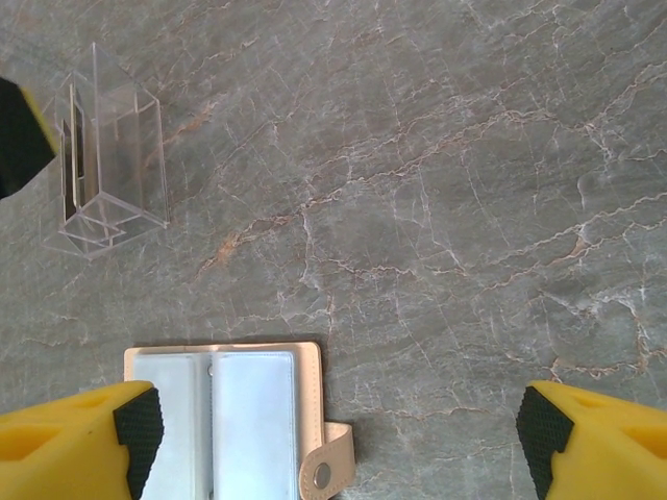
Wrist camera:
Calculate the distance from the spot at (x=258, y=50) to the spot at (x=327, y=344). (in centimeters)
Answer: ~19.5 centimeters
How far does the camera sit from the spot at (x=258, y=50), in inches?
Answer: ~10.6 inches
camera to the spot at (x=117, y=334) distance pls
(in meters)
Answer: ~0.301 meters
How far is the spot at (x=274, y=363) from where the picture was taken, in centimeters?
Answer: ~22.4 centimeters
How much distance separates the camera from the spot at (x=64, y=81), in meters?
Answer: ~0.378 meters
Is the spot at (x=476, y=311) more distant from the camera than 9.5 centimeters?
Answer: yes
